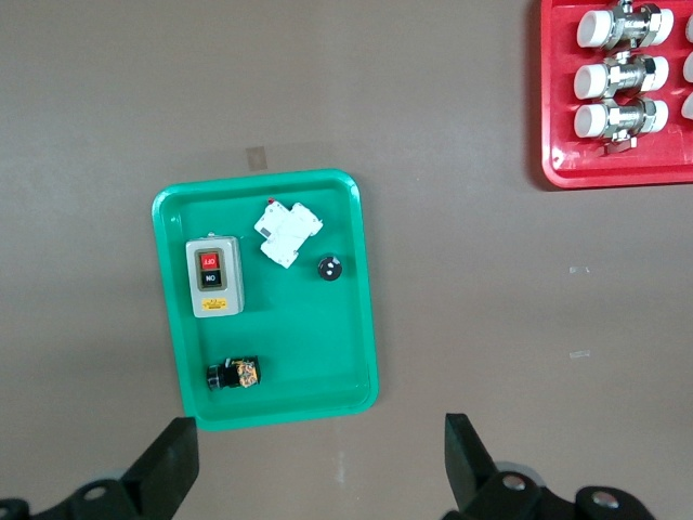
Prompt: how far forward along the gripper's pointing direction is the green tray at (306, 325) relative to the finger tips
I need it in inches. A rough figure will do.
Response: 16 inches

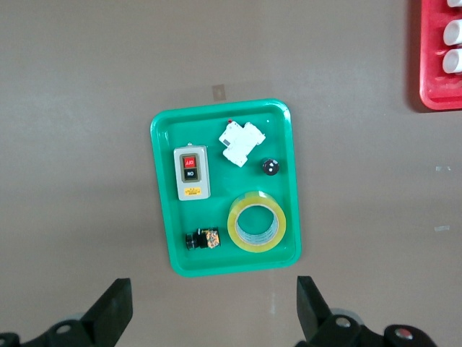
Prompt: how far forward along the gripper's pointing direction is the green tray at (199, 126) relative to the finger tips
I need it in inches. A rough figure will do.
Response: 16 inches

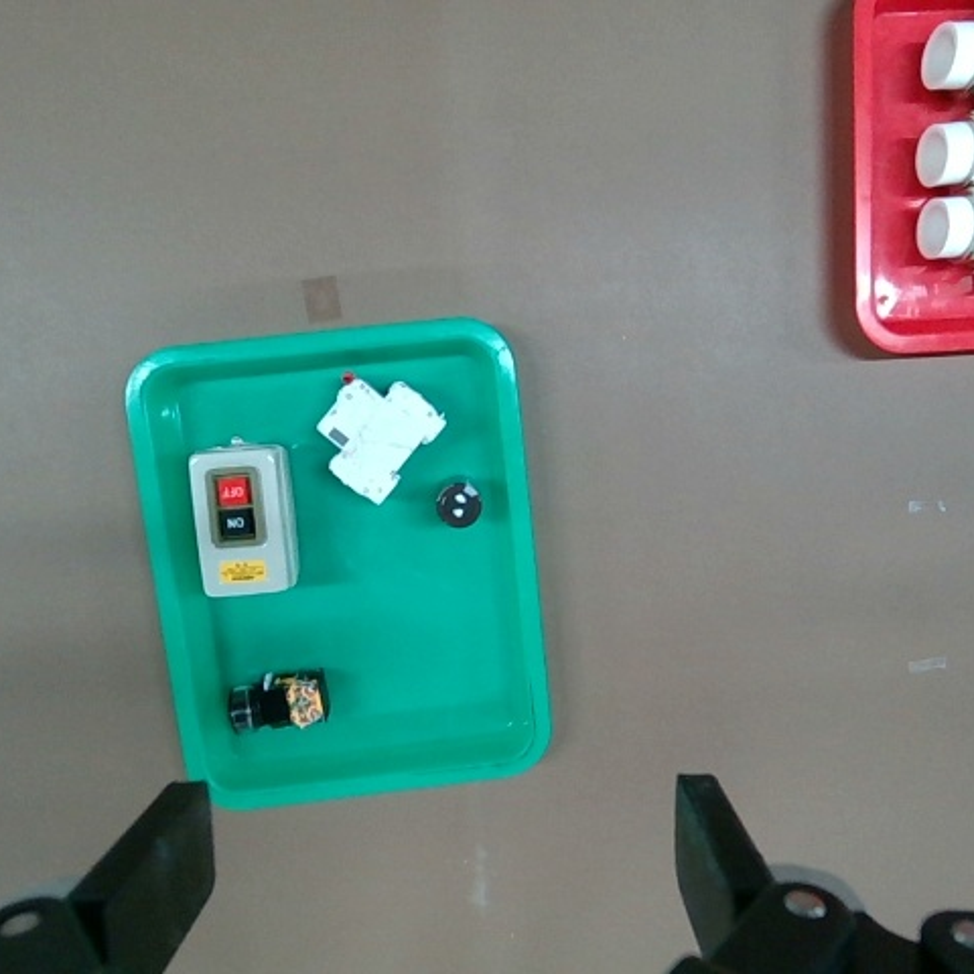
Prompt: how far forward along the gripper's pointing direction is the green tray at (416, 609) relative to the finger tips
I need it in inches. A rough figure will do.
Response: 16 inches

